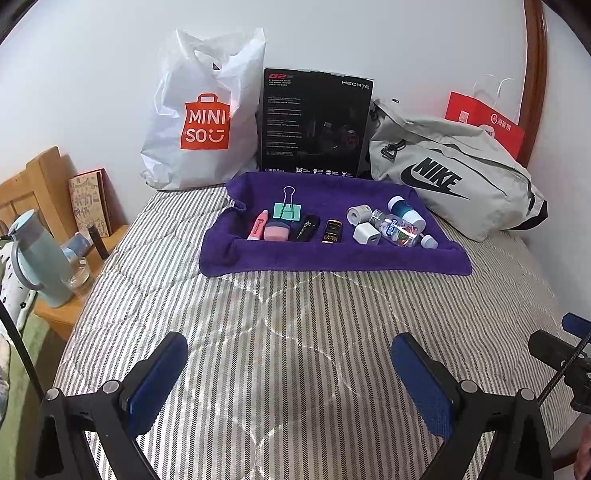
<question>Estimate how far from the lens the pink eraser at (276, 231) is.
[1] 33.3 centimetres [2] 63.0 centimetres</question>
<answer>1</answer>
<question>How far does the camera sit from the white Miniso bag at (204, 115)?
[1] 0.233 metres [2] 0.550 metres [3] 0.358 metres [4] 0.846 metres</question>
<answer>3</answer>
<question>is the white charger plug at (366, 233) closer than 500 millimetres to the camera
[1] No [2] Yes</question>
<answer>2</answer>
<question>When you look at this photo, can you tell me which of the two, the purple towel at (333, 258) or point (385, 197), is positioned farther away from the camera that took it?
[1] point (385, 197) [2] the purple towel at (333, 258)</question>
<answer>1</answer>
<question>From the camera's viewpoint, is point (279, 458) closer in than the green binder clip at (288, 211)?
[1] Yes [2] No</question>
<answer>1</answer>
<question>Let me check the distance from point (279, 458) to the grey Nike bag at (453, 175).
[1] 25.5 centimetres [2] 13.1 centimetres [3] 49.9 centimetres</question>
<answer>3</answer>
